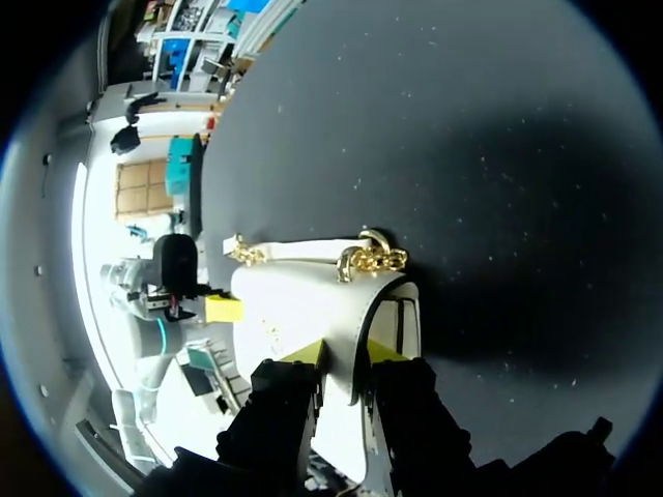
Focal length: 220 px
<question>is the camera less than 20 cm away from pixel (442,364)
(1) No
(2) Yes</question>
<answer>(2)</answer>
